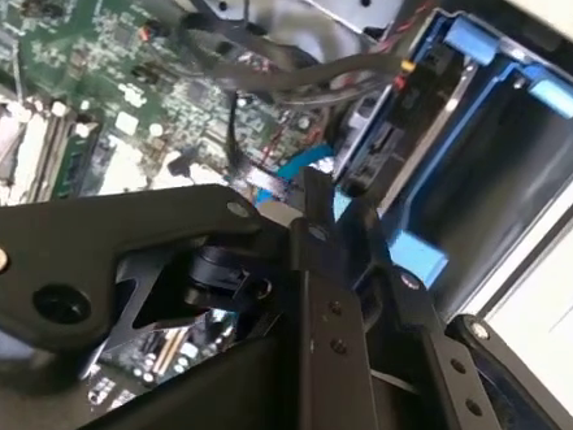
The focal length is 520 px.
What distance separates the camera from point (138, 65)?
1.130 feet

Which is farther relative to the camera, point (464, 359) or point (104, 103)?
point (104, 103)

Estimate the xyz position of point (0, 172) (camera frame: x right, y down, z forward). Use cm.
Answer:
(-21.8, -3.3, 40.5)

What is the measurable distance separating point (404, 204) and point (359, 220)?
66 mm

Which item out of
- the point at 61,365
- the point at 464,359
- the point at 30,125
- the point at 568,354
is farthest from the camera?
the point at 30,125

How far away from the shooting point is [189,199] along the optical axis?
10.8cm

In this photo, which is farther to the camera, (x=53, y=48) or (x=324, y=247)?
(x=53, y=48)

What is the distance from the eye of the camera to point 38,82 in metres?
0.371

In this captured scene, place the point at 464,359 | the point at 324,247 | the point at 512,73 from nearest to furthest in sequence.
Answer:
the point at 464,359, the point at 324,247, the point at 512,73

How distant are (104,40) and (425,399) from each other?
0.330 m

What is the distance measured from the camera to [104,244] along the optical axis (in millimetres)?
87

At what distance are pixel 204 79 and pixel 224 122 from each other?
1.16 inches

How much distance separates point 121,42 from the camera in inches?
13.50

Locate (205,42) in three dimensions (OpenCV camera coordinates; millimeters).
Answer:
(-50, -109, 330)

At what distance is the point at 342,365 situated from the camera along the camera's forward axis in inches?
3.19

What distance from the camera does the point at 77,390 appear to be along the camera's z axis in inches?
2.92

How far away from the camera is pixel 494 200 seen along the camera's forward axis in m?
0.231

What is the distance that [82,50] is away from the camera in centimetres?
35.3

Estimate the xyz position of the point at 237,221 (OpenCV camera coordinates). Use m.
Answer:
(-0.010, 0.001, 0.109)

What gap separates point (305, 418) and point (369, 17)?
19.3cm

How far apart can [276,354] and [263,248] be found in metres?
0.030

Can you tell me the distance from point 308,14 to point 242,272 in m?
0.244

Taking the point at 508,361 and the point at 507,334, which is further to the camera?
the point at 507,334
